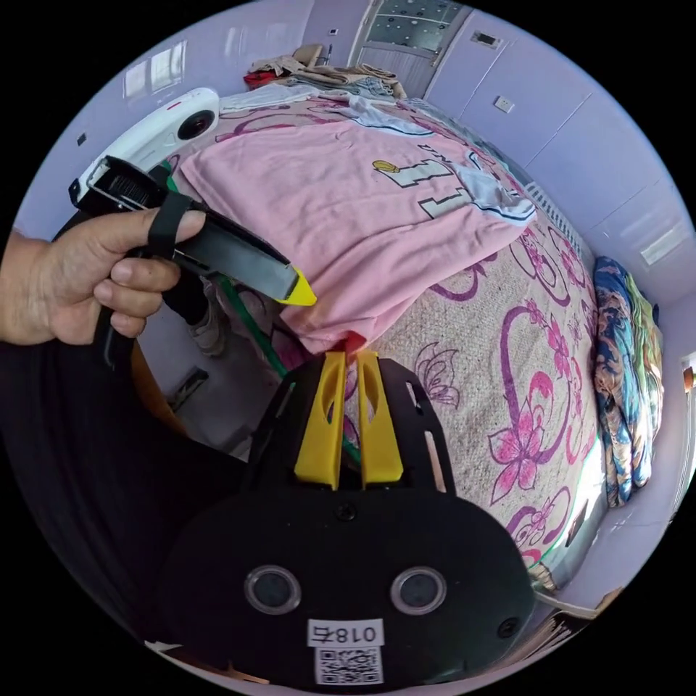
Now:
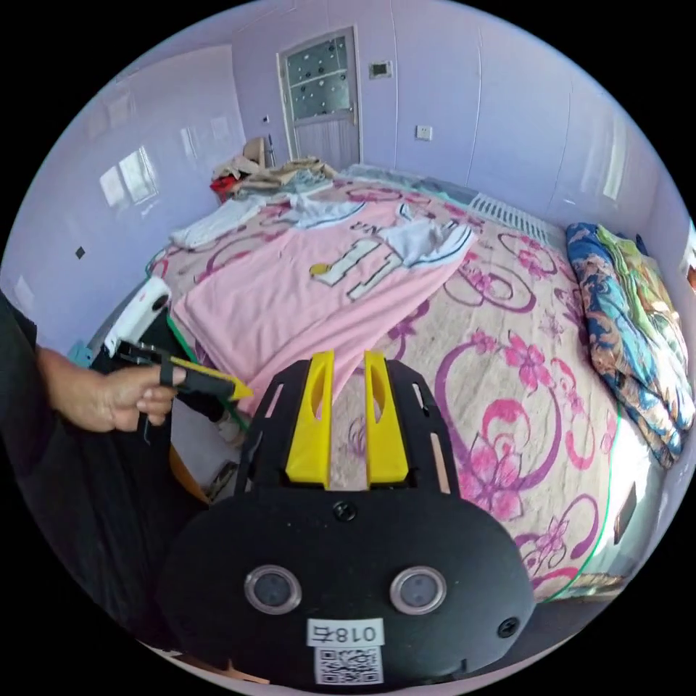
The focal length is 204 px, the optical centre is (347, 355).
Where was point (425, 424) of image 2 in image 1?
on the gripper
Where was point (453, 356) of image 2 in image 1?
[514, 313]
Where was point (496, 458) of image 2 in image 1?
[532, 427]
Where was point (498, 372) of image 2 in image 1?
[542, 347]
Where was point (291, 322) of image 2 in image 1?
[352, 204]
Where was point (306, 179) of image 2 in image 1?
[373, 87]
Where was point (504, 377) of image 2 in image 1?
[545, 354]
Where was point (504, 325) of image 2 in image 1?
[548, 307]
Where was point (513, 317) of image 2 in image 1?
[554, 304]
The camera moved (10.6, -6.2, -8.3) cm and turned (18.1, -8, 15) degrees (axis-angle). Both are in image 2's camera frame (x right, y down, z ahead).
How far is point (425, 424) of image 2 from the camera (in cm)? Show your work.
Match in image 1: it moves with the camera, so can't triangulate
Estimated depth ≈ 7.4 cm
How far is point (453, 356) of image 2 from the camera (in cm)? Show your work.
Match in image 1: (514, 313)
Lens distortion: too large to triangulate
Estimated depth ≈ 32.7 cm
